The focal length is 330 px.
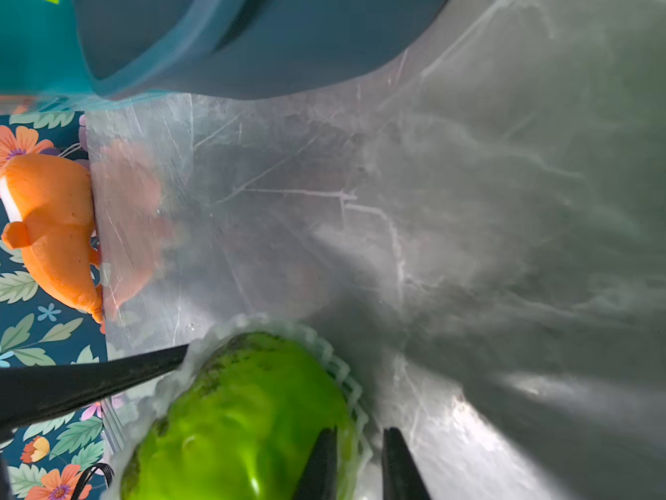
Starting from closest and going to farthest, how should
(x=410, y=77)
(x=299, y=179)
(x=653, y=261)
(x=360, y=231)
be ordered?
(x=653, y=261)
(x=410, y=77)
(x=360, y=231)
(x=299, y=179)

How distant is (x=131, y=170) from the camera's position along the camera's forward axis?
0.357 meters

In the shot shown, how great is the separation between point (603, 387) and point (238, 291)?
0.180m

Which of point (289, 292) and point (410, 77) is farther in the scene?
point (289, 292)

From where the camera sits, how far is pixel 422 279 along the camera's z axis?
11.2 centimetres

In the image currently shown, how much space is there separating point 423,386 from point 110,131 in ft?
1.488

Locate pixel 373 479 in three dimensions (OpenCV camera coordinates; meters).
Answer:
(0.018, 0.091, 0.138)

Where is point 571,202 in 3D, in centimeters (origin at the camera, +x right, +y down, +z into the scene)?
(5.9, -1.1, 7.9)

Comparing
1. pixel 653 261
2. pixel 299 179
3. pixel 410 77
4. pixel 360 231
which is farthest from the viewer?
pixel 299 179

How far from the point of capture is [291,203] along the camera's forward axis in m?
0.161

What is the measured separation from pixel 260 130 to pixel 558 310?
15.0cm

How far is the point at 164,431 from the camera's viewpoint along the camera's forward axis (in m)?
0.109

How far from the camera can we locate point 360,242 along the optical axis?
13.1 centimetres

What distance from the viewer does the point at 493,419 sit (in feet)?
0.321

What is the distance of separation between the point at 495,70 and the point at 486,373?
0.081 metres

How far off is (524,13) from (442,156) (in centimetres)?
3.8

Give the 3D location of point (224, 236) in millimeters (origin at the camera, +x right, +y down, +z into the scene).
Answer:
(-68, -8, 216)

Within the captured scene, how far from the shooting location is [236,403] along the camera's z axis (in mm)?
105

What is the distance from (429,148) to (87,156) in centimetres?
65.3

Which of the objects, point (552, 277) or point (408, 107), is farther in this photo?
point (408, 107)

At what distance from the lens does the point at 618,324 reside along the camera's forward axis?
74 millimetres

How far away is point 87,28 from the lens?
0.142m

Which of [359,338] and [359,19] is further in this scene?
[359,338]
